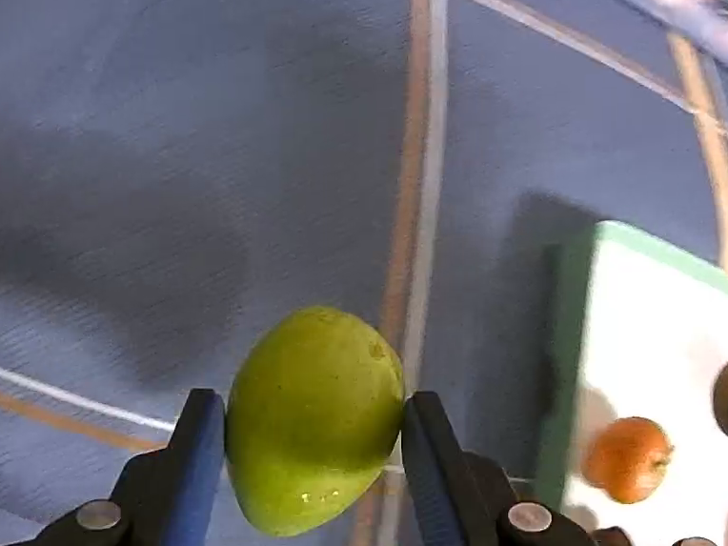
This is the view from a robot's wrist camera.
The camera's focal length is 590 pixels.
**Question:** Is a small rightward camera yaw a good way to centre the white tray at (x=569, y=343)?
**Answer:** Yes

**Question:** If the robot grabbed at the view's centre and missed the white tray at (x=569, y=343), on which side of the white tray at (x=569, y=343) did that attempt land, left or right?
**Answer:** Left

